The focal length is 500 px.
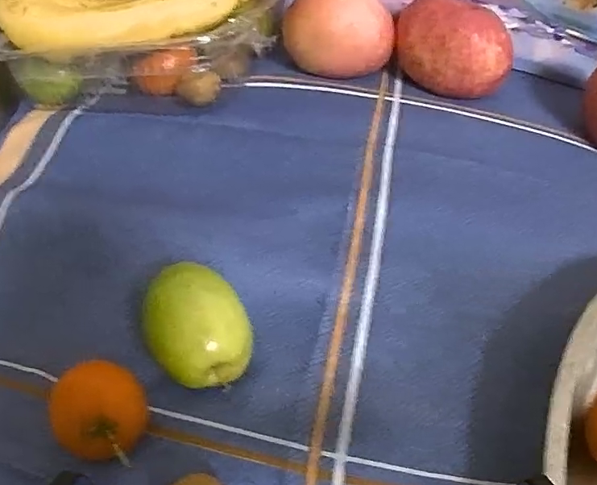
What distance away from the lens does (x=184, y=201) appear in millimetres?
244

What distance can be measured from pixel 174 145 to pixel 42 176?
0.081 meters

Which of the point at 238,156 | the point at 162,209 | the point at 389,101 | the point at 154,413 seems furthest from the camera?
the point at 389,101

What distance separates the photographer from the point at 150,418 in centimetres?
17.2

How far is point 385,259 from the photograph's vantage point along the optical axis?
0.723ft

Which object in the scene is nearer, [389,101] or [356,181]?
[356,181]

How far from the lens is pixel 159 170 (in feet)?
0.850

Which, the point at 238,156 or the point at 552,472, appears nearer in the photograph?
the point at 552,472

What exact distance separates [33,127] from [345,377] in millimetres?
262

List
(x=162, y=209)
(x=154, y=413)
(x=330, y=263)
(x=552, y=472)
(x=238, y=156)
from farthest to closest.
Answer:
(x=238, y=156)
(x=162, y=209)
(x=330, y=263)
(x=154, y=413)
(x=552, y=472)

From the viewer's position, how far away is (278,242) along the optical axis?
0.226m

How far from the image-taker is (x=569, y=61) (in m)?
0.329

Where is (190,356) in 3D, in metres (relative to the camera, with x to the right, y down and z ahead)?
(-0.037, 0.038, 0.163)

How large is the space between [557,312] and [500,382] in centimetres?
4.9

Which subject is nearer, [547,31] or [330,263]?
[330,263]

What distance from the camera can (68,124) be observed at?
29.4 centimetres

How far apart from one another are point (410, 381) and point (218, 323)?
0.078 meters

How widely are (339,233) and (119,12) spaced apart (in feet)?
0.609

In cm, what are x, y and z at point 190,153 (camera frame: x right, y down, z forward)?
(-5.9, -5.0, 26.7)

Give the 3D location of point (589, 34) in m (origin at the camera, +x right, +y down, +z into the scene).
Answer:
(0.219, -0.171, 0.310)

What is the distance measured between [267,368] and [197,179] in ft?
0.372

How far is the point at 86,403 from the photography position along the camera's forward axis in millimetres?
147

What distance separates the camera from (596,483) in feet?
0.501
